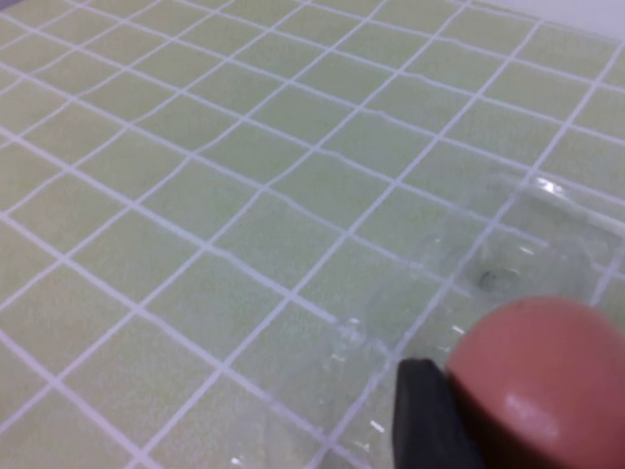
the point at x=616, y=161 distance from viewpoint: 0.272 meters
the point at x=520, y=191 distance from lens: 0.264 meters
depth of the egg at x=542, y=376: 0.102 meters
